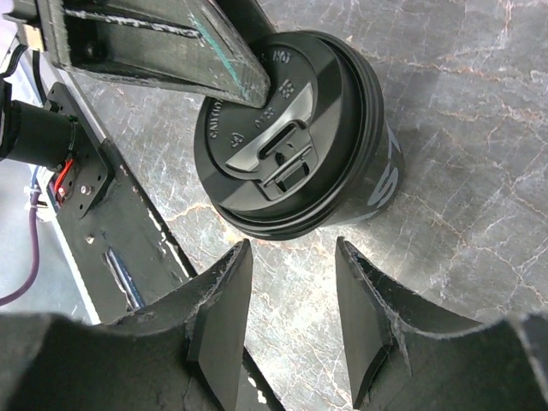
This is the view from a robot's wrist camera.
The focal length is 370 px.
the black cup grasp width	83 millimeters
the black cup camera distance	137 millimeters
